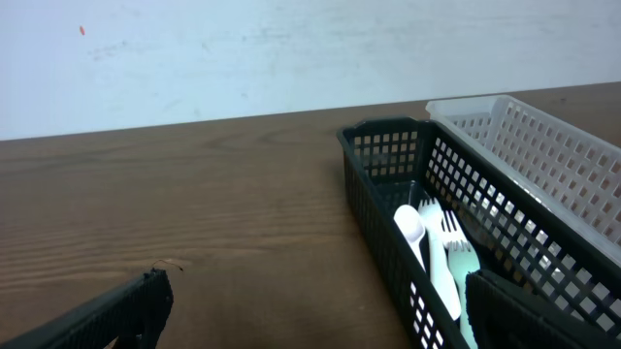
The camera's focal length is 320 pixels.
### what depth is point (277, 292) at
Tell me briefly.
In camera coordinates, point (277, 292) has a depth of 28.6 cm.

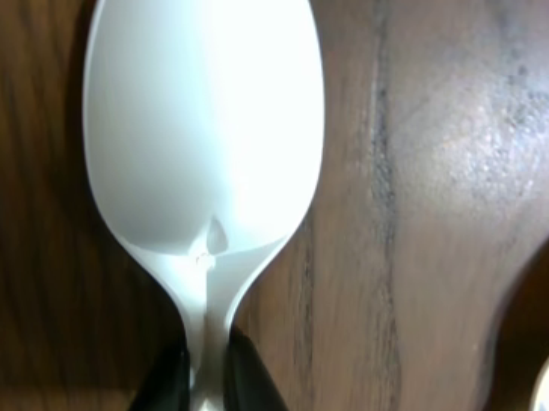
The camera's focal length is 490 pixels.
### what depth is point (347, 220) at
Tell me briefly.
In camera coordinates, point (347, 220) has a depth of 8.6 cm.

